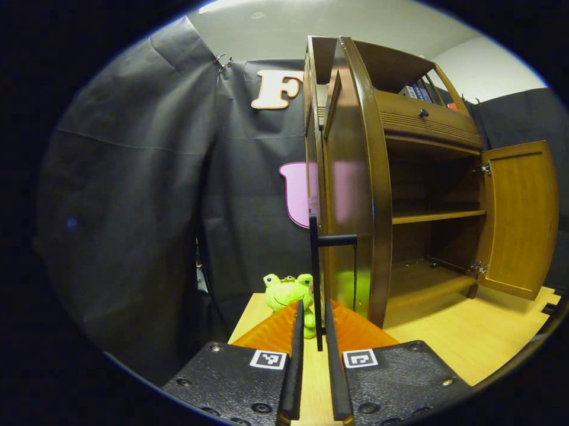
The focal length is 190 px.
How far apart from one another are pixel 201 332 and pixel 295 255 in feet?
1.763

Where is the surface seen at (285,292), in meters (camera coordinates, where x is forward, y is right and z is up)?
(0.454, -0.004, -0.235)

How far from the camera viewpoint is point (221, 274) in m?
0.651

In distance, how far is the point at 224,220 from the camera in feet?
2.226

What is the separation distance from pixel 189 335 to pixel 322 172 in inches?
27.35

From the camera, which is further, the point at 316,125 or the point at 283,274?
the point at 283,274

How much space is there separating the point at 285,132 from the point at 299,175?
225 millimetres

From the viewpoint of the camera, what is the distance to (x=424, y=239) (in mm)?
693

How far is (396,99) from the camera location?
1.075ft

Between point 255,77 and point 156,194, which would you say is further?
point 255,77

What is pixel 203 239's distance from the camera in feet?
1.979

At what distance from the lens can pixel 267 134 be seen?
73.6 centimetres

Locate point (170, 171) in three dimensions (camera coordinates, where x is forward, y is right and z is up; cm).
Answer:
(43.0, -30.7, 12.2)

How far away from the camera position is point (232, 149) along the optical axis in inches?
28.20

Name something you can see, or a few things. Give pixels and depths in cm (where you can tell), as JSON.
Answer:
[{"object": "green frog plush", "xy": [288, 293], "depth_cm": 45.3}, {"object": "table", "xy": [469, 331]}]

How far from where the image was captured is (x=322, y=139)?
0.353 m

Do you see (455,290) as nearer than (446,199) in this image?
Yes

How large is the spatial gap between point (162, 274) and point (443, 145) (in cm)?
80.3
